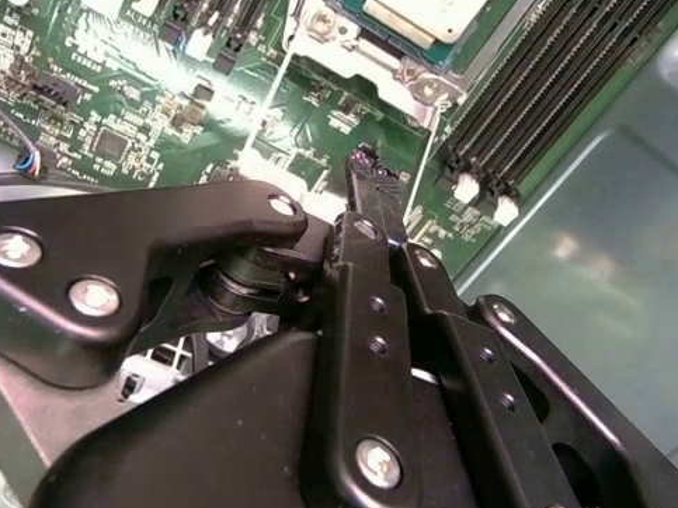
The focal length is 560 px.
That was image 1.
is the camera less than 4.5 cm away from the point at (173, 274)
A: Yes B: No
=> B
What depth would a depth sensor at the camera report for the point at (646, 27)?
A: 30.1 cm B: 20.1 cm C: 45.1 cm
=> B
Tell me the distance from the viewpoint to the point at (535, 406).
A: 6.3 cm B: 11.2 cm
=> B
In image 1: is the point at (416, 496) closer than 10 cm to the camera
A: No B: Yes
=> B
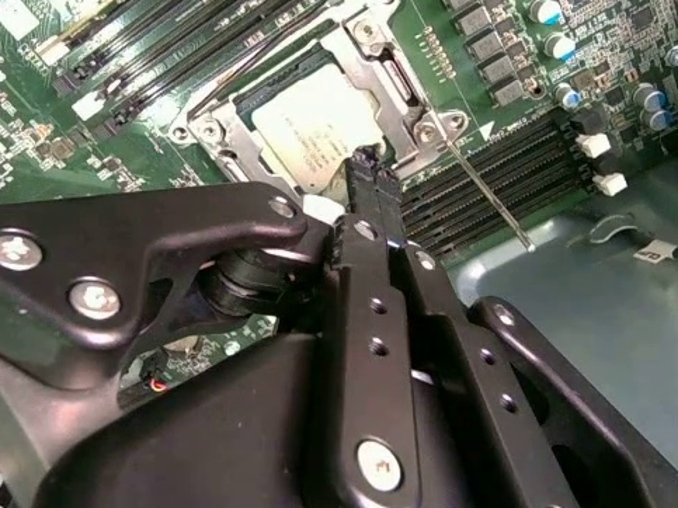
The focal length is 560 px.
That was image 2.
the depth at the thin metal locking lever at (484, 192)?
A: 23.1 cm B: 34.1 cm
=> A
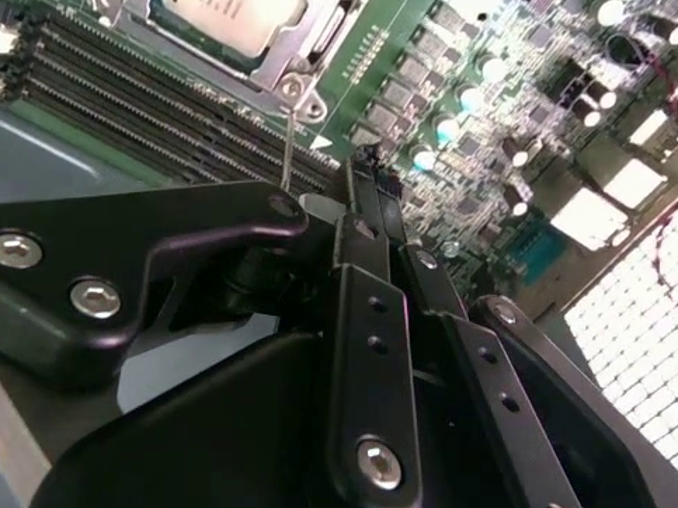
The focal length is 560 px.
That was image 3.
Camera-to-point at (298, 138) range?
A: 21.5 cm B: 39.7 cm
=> A
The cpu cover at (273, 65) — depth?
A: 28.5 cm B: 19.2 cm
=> B
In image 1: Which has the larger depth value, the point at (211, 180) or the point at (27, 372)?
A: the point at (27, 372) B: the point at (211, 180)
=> B
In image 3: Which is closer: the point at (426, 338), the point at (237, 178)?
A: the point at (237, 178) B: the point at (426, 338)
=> B
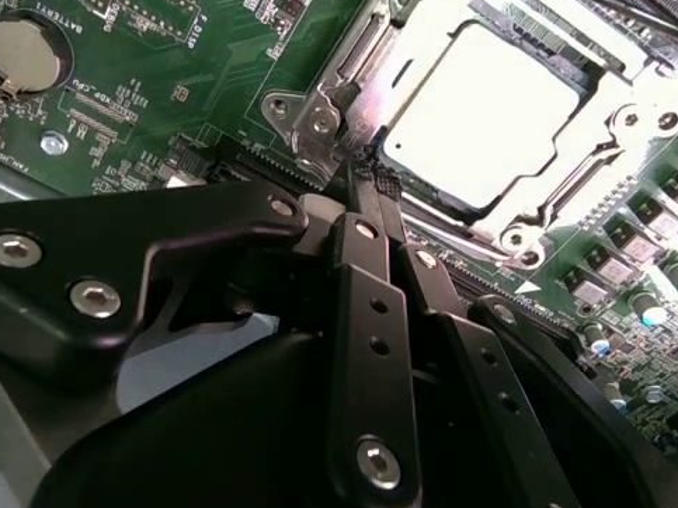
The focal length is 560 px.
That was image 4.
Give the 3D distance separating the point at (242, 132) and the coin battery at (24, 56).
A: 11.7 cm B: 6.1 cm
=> B
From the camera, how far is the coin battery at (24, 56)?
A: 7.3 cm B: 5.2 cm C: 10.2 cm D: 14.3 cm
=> D
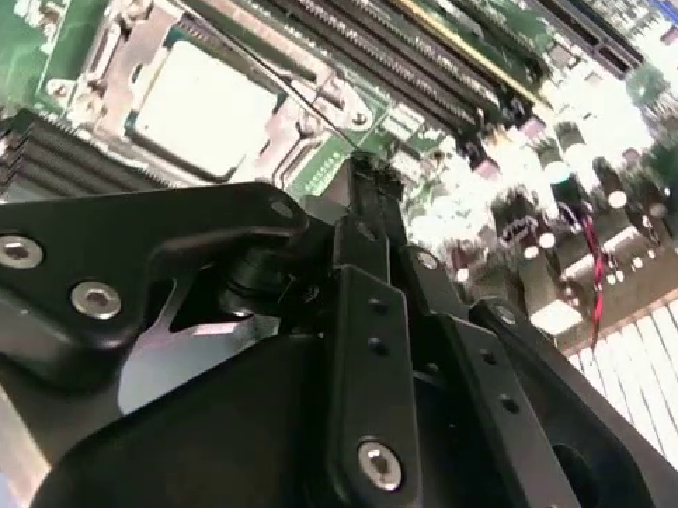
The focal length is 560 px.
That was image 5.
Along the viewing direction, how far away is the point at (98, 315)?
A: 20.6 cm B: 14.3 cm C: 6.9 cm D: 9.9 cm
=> C
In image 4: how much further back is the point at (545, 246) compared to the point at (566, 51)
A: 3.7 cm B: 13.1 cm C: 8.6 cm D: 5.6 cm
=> A
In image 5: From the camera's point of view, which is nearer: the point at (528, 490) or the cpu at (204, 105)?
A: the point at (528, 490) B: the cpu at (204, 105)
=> A
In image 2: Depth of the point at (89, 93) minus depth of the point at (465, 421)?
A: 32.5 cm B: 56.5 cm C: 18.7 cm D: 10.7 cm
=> D
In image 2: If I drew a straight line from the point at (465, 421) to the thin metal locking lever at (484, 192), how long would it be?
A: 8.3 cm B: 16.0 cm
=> B
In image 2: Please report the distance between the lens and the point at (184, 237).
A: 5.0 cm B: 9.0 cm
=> B
